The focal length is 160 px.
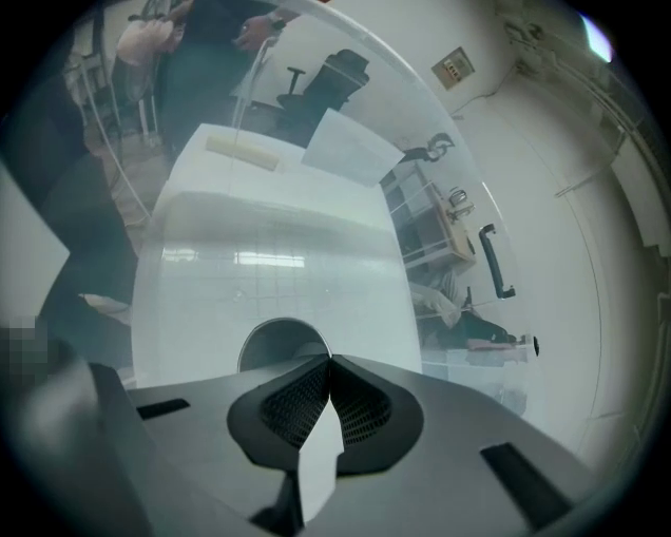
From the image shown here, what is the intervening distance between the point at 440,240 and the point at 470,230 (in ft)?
0.26

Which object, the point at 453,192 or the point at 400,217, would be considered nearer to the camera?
the point at 453,192

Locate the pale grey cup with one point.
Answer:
[273,342]

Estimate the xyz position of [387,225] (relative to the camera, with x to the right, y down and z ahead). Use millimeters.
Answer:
(171, -142, 500)

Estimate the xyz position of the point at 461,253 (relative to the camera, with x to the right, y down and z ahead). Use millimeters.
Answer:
(311, -38, 335)

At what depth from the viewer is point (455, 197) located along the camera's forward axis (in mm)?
335

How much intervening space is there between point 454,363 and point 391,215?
469mm

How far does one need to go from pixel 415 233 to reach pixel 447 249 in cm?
11.1

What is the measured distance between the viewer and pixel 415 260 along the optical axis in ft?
1.48

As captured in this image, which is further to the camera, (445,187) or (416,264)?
(416,264)

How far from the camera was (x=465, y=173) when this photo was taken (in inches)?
10.86

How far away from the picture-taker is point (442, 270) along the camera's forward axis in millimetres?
375

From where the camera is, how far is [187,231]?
0.22 meters

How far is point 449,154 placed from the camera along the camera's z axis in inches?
10.49

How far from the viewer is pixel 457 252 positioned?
34.4 centimetres

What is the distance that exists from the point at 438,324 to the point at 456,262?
16.8 cm

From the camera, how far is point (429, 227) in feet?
1.32

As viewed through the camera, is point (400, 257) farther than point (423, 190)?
Yes
